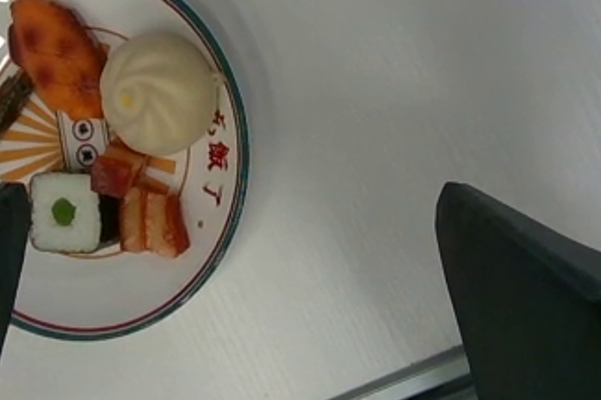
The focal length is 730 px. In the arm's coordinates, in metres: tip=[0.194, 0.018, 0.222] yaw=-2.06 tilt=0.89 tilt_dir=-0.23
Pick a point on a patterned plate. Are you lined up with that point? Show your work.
Patterned plate: at (110, 293)
Where the gripper would land, going straight down: (368, 139)
Gap right in the picture ≈ -0.133 m
Gap up in the picture ≈ -0.082 m
Picture right, in the arm's axes = (cos(yaw), sin(yaw)) = (cos(-2.06), sin(-2.06)) = (-0.470, -0.883)
Picture up, in the arm's axes = (-sin(yaw), cos(yaw)) = (0.883, -0.470)
Move = gap right × picture right + gap up × picture up = -0.133 × (-0.470, -0.883) + (-0.082) × (0.883, -0.470) = (-0.010, 0.156) m
Target = tip + move = (0.194, 0.018) + (-0.010, 0.156) = (0.184, 0.174) m
Distance to move = √((-0.010)² + 0.156²) = 0.156 m
Lined up (within 0.02 m)? 0.156 ≥ 0.02, so no
